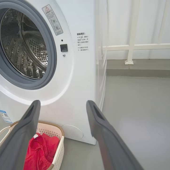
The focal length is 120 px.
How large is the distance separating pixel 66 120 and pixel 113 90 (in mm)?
584

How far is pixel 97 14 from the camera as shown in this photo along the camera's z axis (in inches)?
12.28

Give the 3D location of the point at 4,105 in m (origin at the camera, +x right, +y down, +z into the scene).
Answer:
(-0.445, 0.112, 0.562)

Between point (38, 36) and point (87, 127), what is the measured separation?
0.630 metres

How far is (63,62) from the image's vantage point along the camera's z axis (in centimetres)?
38.4

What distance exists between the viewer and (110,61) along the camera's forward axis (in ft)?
4.400

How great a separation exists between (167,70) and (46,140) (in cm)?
109.7

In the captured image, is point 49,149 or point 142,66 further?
point 142,66

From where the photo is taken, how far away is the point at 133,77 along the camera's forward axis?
3.795 ft

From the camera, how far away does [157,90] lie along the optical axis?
3.180ft

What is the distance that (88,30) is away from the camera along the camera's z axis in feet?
1.015

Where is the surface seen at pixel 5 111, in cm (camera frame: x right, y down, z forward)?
(-45.9, 15.2, 59.0)

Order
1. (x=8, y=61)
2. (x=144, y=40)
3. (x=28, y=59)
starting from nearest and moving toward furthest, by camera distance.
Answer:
(x=8, y=61), (x=28, y=59), (x=144, y=40)

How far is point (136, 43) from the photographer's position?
1.199 m

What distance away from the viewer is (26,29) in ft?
2.388

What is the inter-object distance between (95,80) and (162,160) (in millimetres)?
452

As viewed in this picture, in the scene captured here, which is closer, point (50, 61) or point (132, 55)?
point (50, 61)

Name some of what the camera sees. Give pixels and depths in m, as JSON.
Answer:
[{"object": "white railing", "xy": [133, 46], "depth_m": 1.191}]
